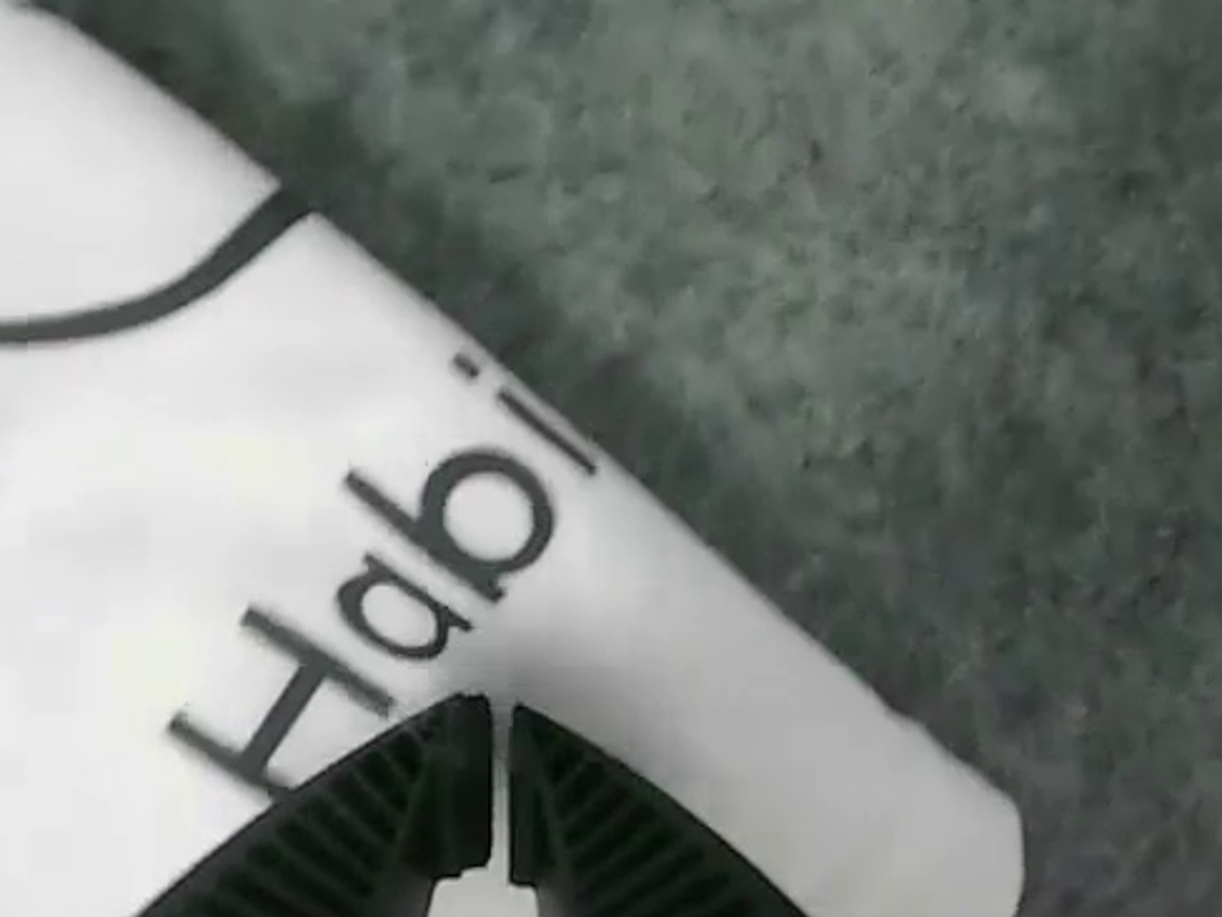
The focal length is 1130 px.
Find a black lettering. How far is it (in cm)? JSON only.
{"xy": [424, 527], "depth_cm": 12.2}
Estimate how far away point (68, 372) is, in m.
0.110
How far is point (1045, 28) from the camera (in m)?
0.117
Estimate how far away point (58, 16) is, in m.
0.107
